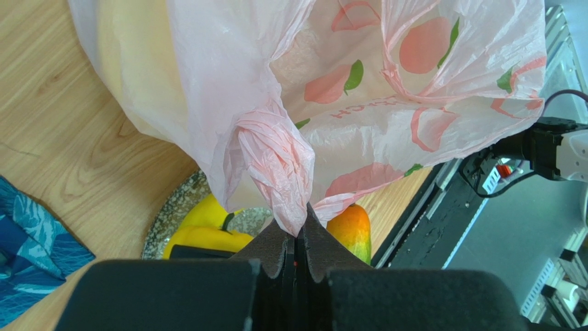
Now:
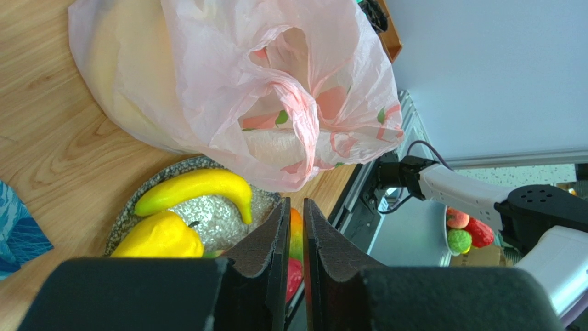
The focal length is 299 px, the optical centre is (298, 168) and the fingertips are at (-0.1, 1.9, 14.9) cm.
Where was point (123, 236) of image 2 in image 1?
[160, 245]
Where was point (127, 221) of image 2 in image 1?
[162, 231]
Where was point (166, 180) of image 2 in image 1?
[200, 184]
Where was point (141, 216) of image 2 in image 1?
[178, 223]
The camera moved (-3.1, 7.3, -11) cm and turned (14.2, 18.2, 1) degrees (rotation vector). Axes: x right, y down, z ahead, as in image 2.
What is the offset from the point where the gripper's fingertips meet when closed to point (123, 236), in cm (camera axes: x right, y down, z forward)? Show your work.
Match in image 1: (160, 245)
Lens distortion: small
Corrected for the turn = (160, 245) rotated by (-14.2, -18.2, -1) degrees = (-8, 370)
Parallax in y = 370 - 236 = 134 px
Pixels from centre = 370 - 168 = 202 px
Depth = (focal length * move down - pixels from centre * move ahead) / parallax = (299 * 7.3 - 202 * (-11)) / 134 = (2182.7 - (-2222)) / 134 = 4404.7 / 134 = 32.9 cm
Right of the camera = (x - centre x) * depth / focal length = (123 - 298) * 32.9 / 299 = -19.3 cm
Down from the camera = (y - centre y) * depth / focal length = (236 - 168) * 32.9 / 299 = 7.5 cm
Offset = (right, down, depth) - fingertips = (-19.3, 7.5, 32.9) - (-0.1, 1.9, 14.9) = (-19.2, 5.6, 18.0) cm
Between the fingers? no
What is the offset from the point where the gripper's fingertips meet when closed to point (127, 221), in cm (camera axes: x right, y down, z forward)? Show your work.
Match in image 1: (162, 231)
Lens distortion: small
Corrected for the turn = (162, 231) rotated by (-14.2, -18.2, -1) degrees = (-1, 348)
Parallax in x = -1 - 127 = -128 px
Pixels from centre = -1 - 298 = -299 px
Depth = (focal length * move right - pixels from centre * move ahead) / parallax = (299 * (-3.1) - (-299) * (-11)) / (-128) = (-926.9 - 3289) / (-128) = -4215.9 / (-128) = 32.9 cm
Right of the camera = (x - centre x) * depth / focal length = (127 - 298) * 32.9 / 299 = -18.8 cm
Down from the camera = (y - centre y) * depth / focal length = (221 - 168) * 32.9 / 299 = 5.8 cm
Offset = (right, down, depth) - fingertips = (-18.8, 5.8, 32.9) - (-0.1, 1.9, 14.9) = (-18.7, 3.9, 18.0) cm
Between the fingers? no
